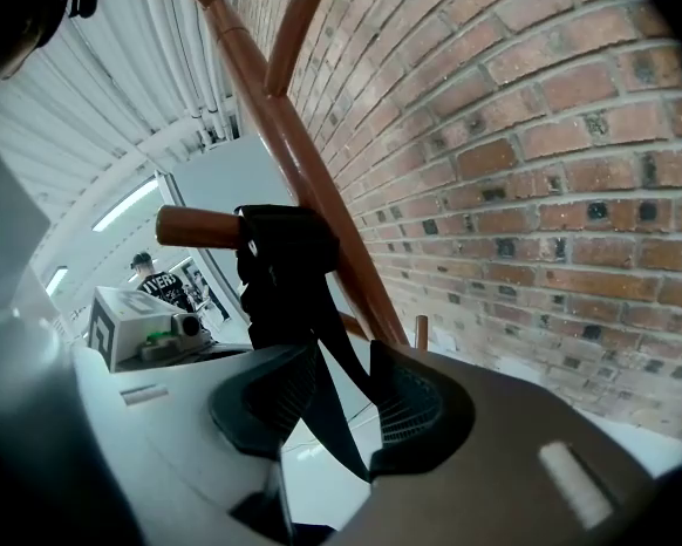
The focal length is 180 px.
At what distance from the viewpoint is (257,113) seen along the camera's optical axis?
0.09 m

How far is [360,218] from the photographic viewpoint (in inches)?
26.39

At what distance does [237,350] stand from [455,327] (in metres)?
0.64

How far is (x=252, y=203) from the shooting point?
22.55 inches

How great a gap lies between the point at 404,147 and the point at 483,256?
11.75 inches

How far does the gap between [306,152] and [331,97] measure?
517 mm

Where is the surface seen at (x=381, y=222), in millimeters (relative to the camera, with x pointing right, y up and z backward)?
(136, 171, -571)

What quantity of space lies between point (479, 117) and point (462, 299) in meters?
0.44

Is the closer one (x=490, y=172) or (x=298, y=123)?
(x=298, y=123)

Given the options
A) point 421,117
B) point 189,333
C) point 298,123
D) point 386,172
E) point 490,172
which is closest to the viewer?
point 298,123

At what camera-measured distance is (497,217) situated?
25.2cm

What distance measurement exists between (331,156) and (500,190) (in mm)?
555

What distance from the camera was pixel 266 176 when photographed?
57.7cm

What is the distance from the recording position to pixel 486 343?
1.443ft

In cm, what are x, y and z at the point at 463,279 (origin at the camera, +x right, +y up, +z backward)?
(32.0, -2.1, -40.7)

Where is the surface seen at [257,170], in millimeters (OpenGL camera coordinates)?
(-314, 376, -560)

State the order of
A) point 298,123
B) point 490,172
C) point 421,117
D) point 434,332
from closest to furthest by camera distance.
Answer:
point 298,123 → point 490,172 → point 421,117 → point 434,332

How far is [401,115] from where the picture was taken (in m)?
0.28

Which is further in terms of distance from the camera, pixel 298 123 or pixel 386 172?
pixel 386 172

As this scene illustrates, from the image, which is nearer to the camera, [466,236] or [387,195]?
[466,236]

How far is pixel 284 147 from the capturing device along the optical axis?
3.75 inches

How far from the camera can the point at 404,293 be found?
71.1 centimetres

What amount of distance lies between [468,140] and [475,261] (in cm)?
26.0
